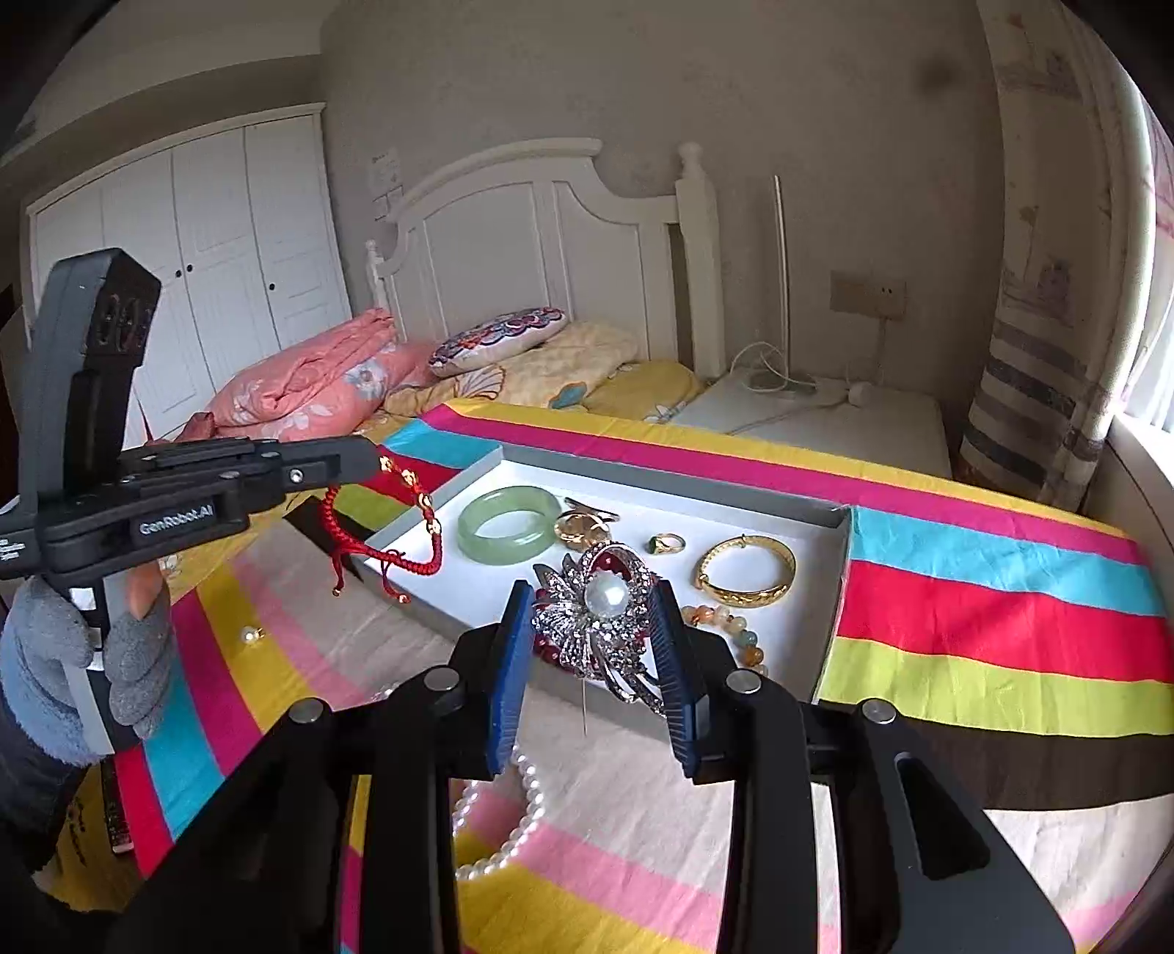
[request] How far back from the lens is the pearl at [605, 594]? A rough figure will do. Answer in a sentence.
[reply] The depth is 5in.
